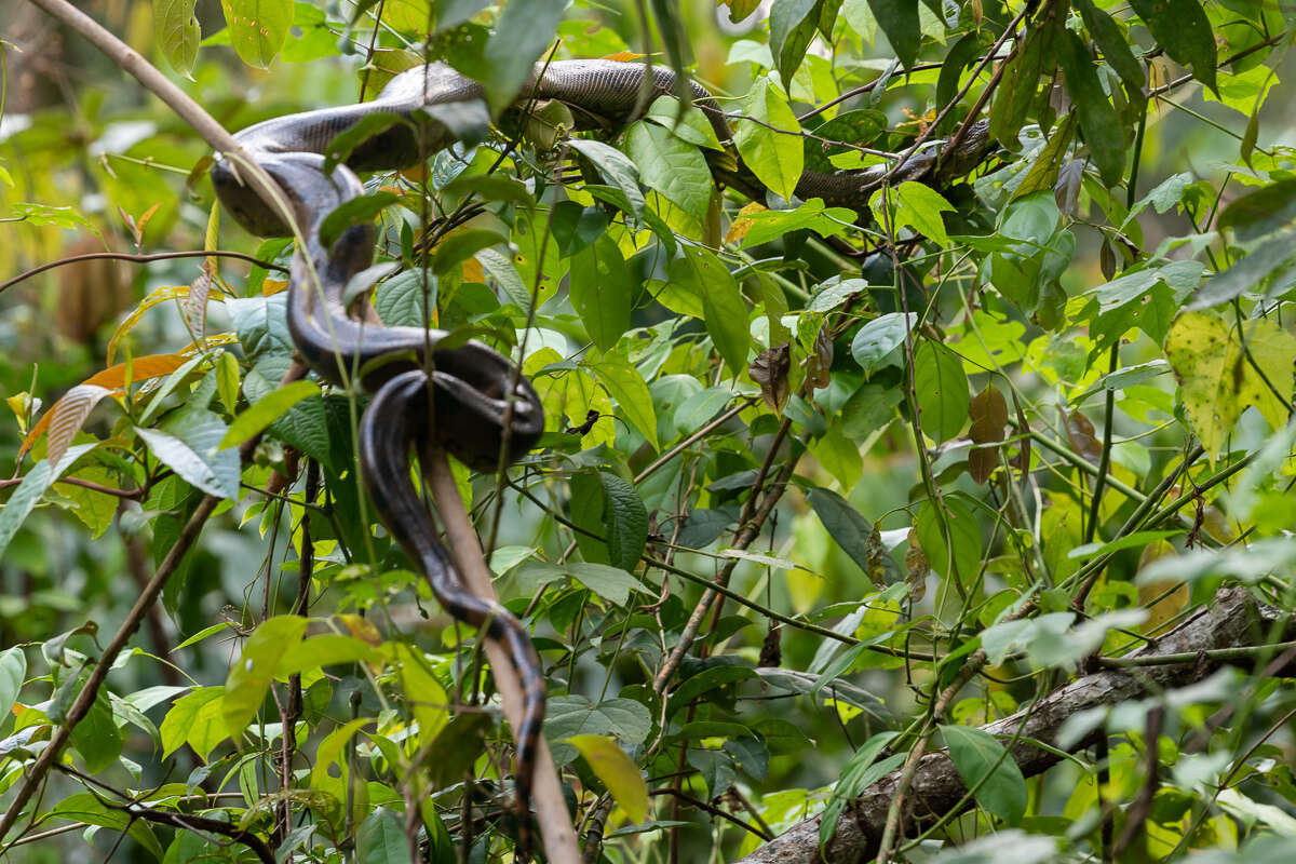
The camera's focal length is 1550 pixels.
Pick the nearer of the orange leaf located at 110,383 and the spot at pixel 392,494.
The spot at pixel 392,494
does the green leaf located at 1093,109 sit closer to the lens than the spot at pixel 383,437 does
No
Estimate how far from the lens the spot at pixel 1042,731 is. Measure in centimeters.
186.2 centimeters
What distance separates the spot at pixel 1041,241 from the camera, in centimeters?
184.8 centimeters
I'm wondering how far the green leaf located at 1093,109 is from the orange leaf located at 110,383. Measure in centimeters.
114.1 centimeters
